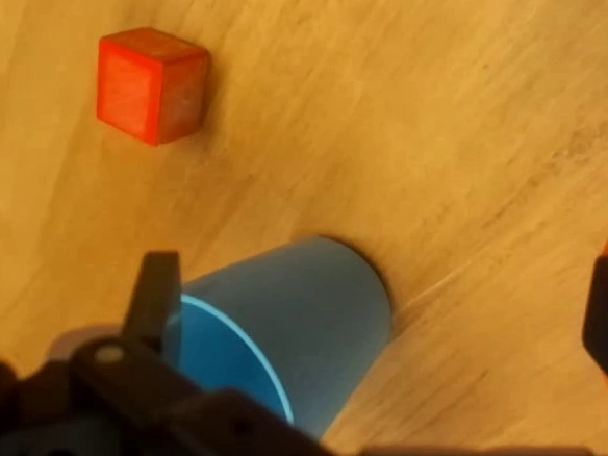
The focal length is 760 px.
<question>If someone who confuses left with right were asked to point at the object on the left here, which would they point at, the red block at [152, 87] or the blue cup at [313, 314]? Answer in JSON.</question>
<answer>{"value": "the blue cup"}</answer>
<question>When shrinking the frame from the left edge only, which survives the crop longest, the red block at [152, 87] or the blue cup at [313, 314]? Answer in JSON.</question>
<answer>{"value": "the blue cup"}</answer>
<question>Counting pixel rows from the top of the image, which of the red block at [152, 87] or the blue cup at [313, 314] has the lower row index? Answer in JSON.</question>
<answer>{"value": "the red block"}</answer>
